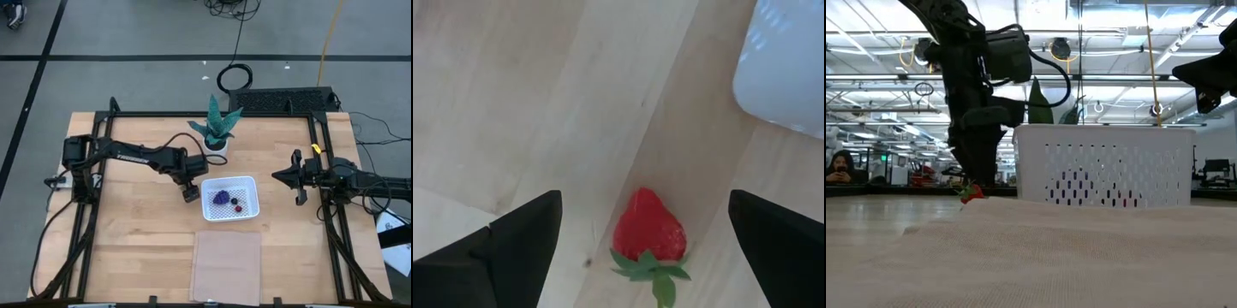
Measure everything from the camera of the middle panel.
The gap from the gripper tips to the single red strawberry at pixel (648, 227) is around 1.1 centimetres.
